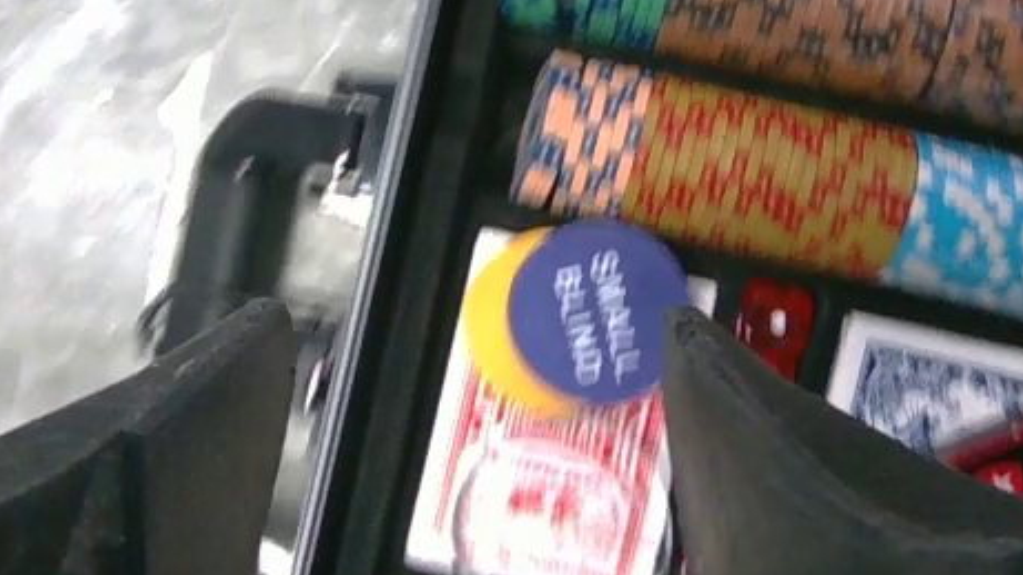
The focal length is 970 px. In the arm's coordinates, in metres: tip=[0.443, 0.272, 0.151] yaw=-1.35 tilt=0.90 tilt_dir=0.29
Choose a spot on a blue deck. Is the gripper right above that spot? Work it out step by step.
Blue deck: at (950, 380)
Where the gripper would land: (524, 285)
Offset right in the picture ≈ 0.112 m
Offset up in the picture ≈ -0.025 m
Picture right, in the arm's axes = (cos(yaw), sin(yaw)) = (cos(-1.35), sin(-1.35)) = (0.219, -0.976)
Picture up, in the arm's axes = (-sin(yaw), cos(yaw)) = (0.976, 0.219)
Move = offset right * picture right + offset up * picture up = 0.112 * (0.219, -0.976) + (-0.025) * (0.976, 0.219) = (0.000, -0.115) m
Target = tip + move = (0.443, 0.272) + (0.000, -0.115) = (0.443, 0.157) m
Distance to move = sqrt(0.000^2 + (-0.115)^2) = 0.115 m
Lined up (within 0.02 m)? 0.115 >= 0.02, so no
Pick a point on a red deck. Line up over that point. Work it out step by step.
Red deck: at (500, 436)
Where the gripper would land: (524, 285)
Offset right in the picture ≈ -0.006 m
Offset up in the picture ≈ -0.041 m
Picture right, in the arm's axes = (cos(yaw), sin(yaw)) = (cos(-1.35), sin(-1.35)) = (0.219, -0.976)
Picture up, in the arm's axes = (-sin(yaw), cos(yaw)) = (0.976, 0.219)
Move = offset right * picture right + offset up * picture up = -0.006 * (0.219, -0.976) + (-0.041) * (0.976, 0.219) = (-0.041, -0.003) m
Target = tip + move = (0.443, 0.272) + (-0.041, -0.003) = (0.402, 0.269) m
Distance to move = sqrt((-0.041)^2 + (-0.003)^2) = 0.041 m
Lined up already (within 0.02 m)? 0.041 >= 0.02, so no
